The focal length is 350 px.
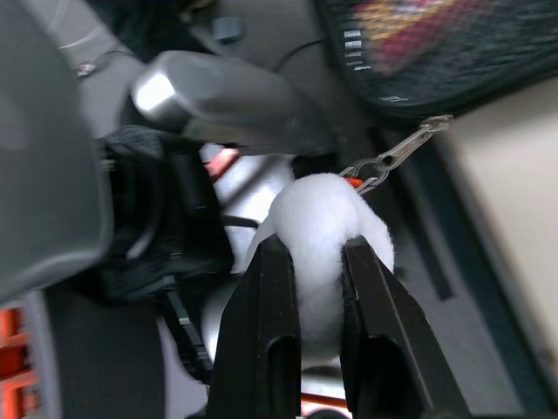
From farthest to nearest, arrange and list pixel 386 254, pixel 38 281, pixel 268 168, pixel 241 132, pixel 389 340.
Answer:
pixel 268 168 > pixel 241 132 > pixel 38 281 > pixel 386 254 > pixel 389 340

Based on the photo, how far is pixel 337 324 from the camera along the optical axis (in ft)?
0.248

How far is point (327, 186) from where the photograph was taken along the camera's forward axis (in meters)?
0.092

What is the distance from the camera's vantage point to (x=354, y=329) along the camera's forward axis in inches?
2.65

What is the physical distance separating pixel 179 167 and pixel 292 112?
0.244m

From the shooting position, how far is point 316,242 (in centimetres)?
7.9

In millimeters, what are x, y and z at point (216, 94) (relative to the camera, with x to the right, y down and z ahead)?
(-58, -116, 345)

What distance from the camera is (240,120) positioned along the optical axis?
1.249 ft

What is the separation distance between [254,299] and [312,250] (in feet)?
0.058

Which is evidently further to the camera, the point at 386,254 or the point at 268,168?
the point at 268,168

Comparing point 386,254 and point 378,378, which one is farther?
point 386,254

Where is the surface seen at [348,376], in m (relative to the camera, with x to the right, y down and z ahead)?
(0.016, 0.035, 0.072)

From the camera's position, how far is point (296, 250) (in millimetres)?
80

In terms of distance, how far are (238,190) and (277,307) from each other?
89.0 centimetres

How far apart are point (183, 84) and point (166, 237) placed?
16.0cm

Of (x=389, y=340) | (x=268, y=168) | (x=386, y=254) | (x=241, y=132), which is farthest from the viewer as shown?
(x=268, y=168)

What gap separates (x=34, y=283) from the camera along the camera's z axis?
0.132 metres

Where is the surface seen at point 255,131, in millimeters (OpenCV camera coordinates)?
(-22, -95, 417)

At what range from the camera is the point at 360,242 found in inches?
3.23

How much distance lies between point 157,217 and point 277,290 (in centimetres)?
18.3

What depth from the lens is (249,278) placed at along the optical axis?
0.246 feet

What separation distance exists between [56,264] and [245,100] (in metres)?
0.285

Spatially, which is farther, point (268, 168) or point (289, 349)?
point (268, 168)
